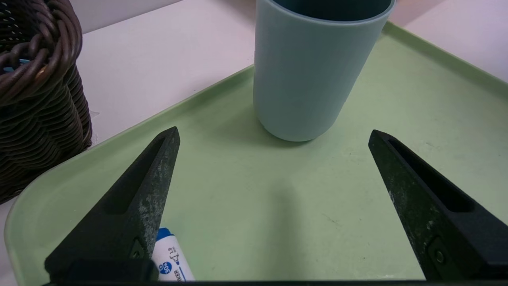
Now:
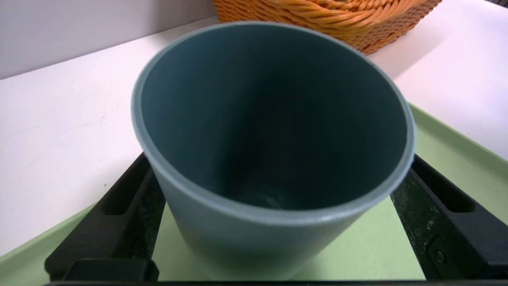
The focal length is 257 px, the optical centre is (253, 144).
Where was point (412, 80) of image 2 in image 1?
[425, 22]
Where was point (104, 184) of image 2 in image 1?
[193, 89]
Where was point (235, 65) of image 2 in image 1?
out of view
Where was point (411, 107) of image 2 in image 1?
[420, 39]
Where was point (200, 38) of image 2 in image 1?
out of view
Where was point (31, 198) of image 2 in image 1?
[147, 96]
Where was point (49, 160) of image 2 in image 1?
[151, 76]
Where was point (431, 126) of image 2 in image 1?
[436, 53]
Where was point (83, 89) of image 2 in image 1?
[162, 32]
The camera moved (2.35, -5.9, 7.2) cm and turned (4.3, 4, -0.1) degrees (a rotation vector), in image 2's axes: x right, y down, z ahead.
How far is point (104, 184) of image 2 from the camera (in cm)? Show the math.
Same point in image 1: (193, 89)
Lens distortion: small
With the camera's turn undone = (193, 89) rotated by (-4.3, -4, 0.1) degrees = (175, 108)
Parallax in y = 108 - 184 = -76 px
Pixels from centre = 108 - 144 = -36 px
Depth = (focal length * move down - pixels from centre * move ahead) / parallax = (257 * (-5.9) - (-36) * 7.2) / (-76) = (-1516.3 - (-259.2)) / (-76) = -1257.1 / (-76) = 16.5 cm
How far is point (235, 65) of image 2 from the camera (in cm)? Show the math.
Same point in image 1: out of view, so can't triangulate
Estimated depth ≈ 9.5 cm
